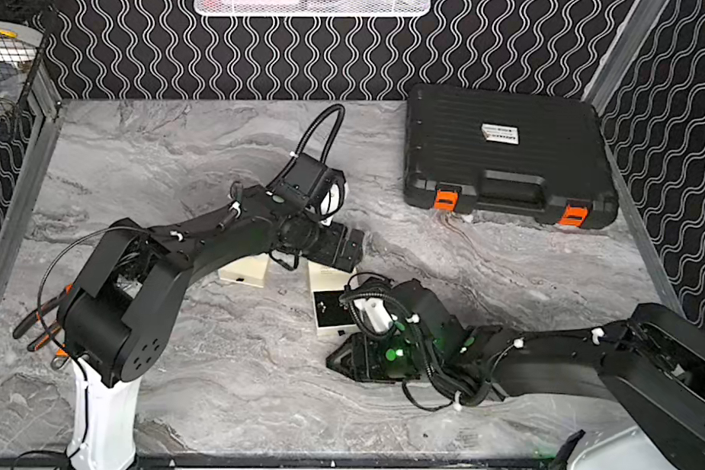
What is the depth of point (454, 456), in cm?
80.3
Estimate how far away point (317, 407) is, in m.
0.842
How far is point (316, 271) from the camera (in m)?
0.944
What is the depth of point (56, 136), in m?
1.184
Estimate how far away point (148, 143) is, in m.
1.168
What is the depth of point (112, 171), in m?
1.123
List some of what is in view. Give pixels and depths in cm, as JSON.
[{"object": "black plastic tool case", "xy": [466, 151], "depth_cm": 106.5}]
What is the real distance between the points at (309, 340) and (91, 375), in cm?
42.8
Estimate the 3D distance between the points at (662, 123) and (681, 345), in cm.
67.8
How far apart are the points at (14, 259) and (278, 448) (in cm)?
57.4
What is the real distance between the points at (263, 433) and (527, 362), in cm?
41.5
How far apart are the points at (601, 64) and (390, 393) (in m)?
0.818
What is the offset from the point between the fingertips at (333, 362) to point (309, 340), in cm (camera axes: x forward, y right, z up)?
3.4, -3.6, 2.3
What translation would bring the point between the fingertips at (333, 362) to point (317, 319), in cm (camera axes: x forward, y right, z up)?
2.9, -2.3, 5.7
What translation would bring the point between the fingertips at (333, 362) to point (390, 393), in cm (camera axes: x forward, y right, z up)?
-1.3, 8.5, -4.3
